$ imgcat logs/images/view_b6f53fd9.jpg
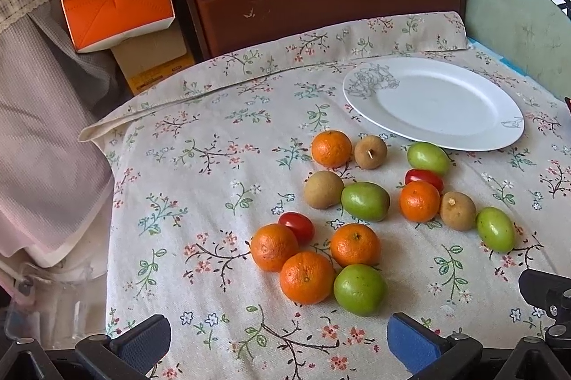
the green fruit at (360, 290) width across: 3.0 centimeters
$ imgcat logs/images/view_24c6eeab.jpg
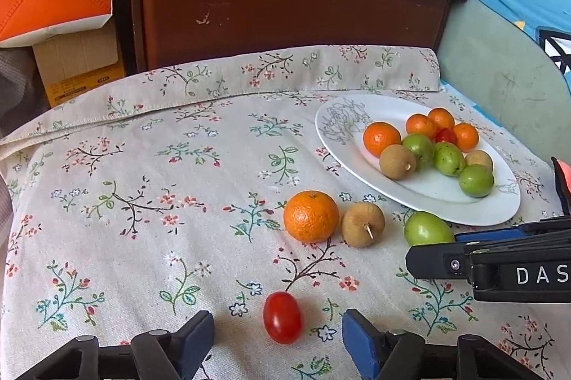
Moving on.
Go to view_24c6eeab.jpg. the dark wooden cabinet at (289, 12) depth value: 32.5 centimeters
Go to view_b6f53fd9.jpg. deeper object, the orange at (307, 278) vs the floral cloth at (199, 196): The floral cloth
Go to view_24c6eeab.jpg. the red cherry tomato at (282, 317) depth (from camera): 15.7 centimeters
